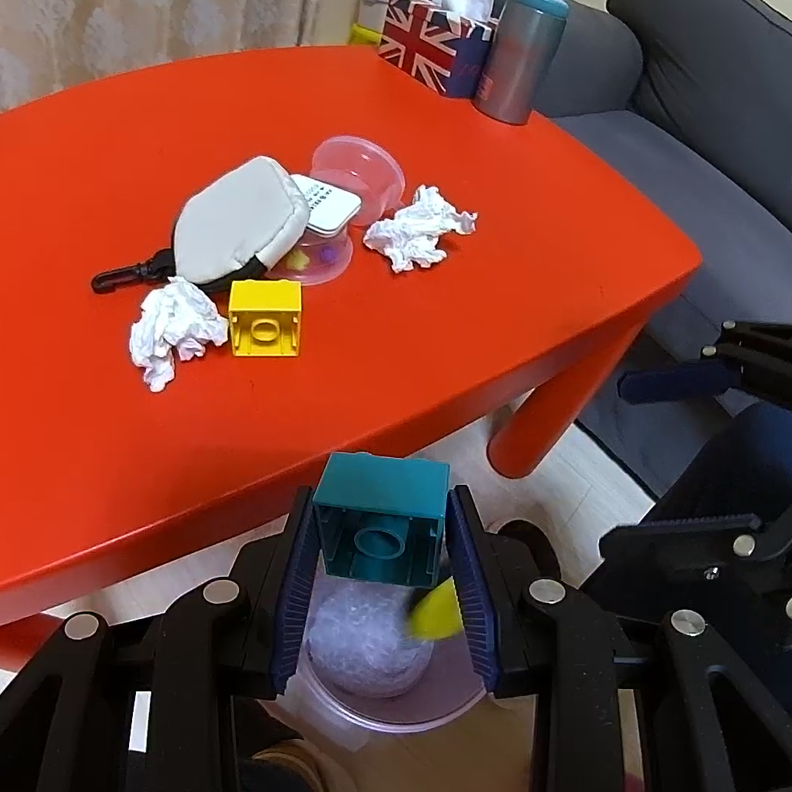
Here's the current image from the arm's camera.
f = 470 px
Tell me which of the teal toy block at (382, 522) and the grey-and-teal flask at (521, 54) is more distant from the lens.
The grey-and-teal flask
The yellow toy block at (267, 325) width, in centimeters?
3.2 centimeters
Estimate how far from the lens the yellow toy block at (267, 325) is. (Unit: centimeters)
20.9 centimeters
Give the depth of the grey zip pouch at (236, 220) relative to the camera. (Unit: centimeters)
21.9 centimeters
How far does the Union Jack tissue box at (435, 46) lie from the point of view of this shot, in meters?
0.432 meters
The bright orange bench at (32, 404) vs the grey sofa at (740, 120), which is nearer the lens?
The bright orange bench
